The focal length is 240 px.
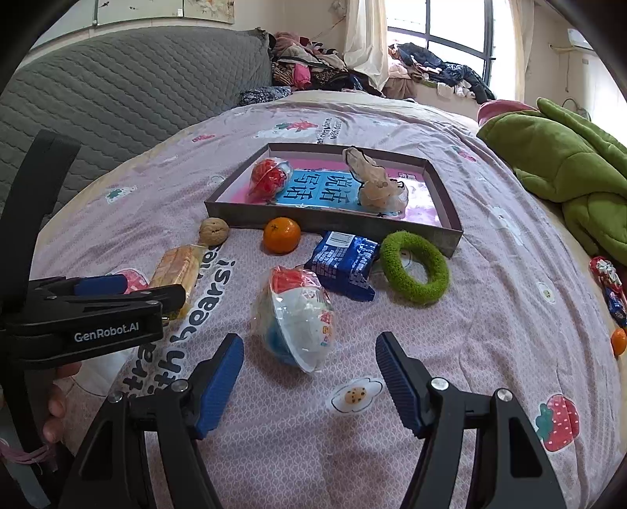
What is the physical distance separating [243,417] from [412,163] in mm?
443

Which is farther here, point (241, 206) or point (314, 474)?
point (241, 206)

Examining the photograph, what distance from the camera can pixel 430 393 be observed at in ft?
0.229

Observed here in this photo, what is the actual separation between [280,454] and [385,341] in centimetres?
9.4

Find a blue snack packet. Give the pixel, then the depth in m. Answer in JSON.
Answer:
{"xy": [345, 264], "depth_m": 0.190}

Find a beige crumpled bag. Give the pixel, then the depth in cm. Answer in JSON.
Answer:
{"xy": [378, 184], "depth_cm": 25.0}

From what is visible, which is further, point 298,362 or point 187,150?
point 187,150

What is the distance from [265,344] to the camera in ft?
0.463

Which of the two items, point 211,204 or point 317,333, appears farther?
point 211,204

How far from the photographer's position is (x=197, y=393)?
7.0cm

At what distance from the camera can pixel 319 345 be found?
132 mm

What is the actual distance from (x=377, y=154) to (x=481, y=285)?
294 mm

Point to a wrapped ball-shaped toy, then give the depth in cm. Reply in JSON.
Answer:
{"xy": [296, 323], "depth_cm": 13.0}

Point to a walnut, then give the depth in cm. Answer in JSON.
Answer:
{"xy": [214, 231], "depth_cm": 25.0}

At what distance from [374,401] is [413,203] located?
270 mm

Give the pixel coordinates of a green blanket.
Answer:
(568, 172)

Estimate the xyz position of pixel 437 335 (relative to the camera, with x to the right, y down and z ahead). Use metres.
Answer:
(0.102, 0.050, 0.171)

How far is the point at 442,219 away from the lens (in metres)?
0.273

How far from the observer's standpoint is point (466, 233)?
0.267 m

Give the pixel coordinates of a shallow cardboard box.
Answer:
[333, 225]

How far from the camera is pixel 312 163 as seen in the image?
0.396 m

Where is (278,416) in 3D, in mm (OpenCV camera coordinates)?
(-20, 87, 128)

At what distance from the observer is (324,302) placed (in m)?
0.142
